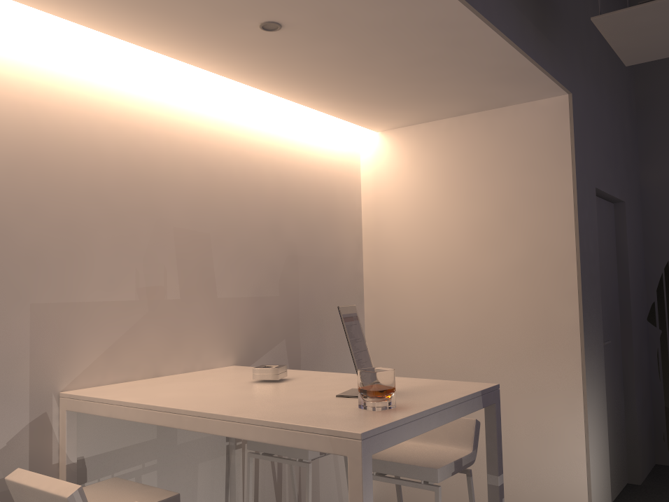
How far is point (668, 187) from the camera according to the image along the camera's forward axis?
16.7 ft

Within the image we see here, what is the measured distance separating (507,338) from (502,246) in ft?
1.87

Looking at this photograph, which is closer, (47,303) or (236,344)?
(47,303)

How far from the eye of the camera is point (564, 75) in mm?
3515

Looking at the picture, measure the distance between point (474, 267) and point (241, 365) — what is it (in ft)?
5.22

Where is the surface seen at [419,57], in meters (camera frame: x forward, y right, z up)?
(3.01, 0.41, 0.94)

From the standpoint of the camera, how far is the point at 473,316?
3935mm

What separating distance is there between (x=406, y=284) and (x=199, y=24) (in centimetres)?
228

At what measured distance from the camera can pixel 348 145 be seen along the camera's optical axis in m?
4.39

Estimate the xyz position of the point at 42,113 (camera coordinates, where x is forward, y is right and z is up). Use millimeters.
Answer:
(2581, -1208, 567)

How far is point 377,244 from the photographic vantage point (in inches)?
173

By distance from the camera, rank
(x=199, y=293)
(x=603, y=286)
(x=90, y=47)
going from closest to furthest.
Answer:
(x=90, y=47)
(x=199, y=293)
(x=603, y=286)

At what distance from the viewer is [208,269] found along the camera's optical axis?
3.26m

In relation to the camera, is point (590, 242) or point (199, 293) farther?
point (590, 242)

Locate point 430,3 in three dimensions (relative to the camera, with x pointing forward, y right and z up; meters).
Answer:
(2.45, 0.38, 0.98)

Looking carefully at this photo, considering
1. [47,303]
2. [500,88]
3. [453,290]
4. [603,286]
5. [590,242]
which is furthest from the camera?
[603,286]

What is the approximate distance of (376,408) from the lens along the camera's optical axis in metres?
1.99

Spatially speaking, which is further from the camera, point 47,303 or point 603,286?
point 603,286

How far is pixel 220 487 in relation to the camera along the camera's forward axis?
10.6ft

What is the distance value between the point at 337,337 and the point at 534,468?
145 centimetres

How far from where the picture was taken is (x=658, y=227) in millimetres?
5124

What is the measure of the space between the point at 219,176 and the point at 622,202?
3.11 meters

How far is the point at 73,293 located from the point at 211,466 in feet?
3.88
